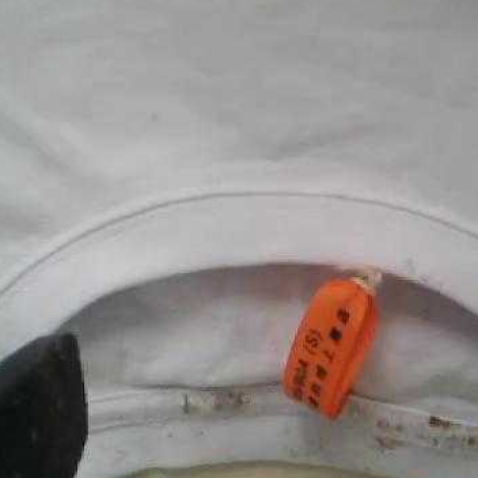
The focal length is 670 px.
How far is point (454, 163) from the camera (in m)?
0.166
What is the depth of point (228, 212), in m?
0.171
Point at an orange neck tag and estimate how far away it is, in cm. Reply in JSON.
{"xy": [330, 345], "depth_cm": 15.3}
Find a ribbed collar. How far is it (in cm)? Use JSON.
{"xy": [295, 224], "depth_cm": 16.5}
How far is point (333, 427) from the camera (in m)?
0.183
